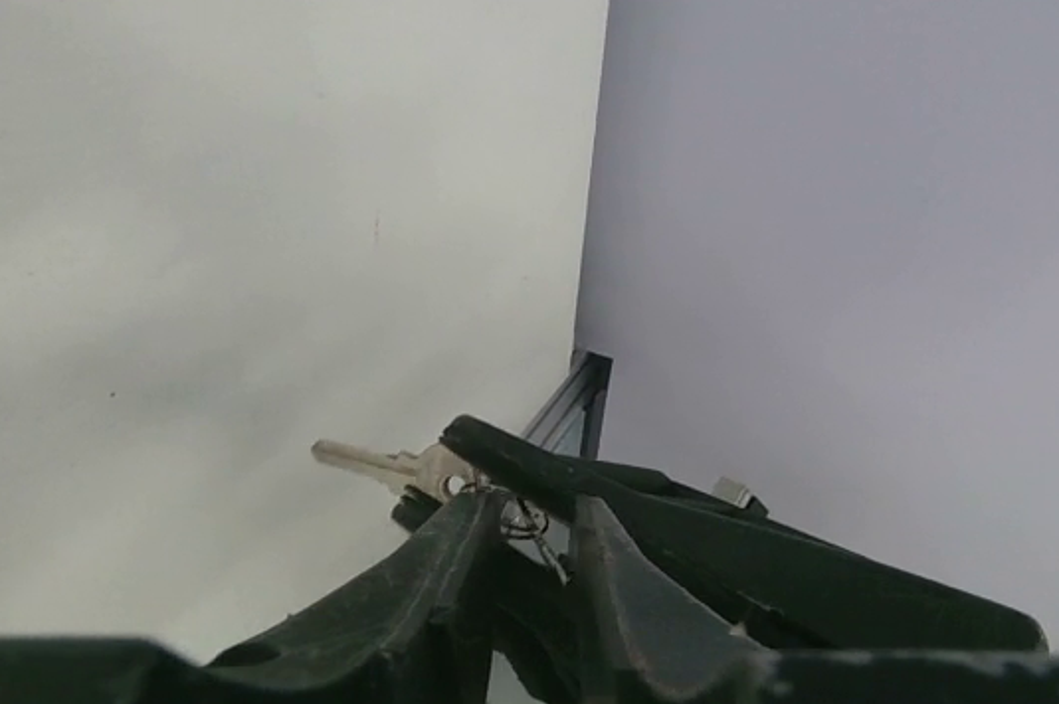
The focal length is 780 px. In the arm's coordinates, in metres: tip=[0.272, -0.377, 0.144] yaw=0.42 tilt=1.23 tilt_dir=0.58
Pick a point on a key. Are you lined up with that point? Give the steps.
Key: at (440, 473)
Where the gripper would land, going straight down: (2, 355)
Offset right in the picture ≈ 0.010 m
Offset up in the picture ≈ -0.011 m
Picture right, in the arm's axes = (cos(yaw), sin(yaw)) = (cos(0.42), sin(0.42)) = (0.913, 0.408)
Picture up, in the arm's axes = (-sin(yaw), cos(yaw)) = (-0.408, 0.913)
Move = offset right * picture right + offset up * picture up = 0.010 * (0.913, 0.408) + (-0.011) * (-0.408, 0.913) = (0.014, -0.006) m
Target = tip + move = (0.272, -0.377) + (0.014, -0.006) = (0.286, -0.383) m
Distance to move = sqrt(0.014^2 + (-0.006)^2) = 0.015 m
Lined up (within 0.02 m)? 0.015 < 0.02, so yes
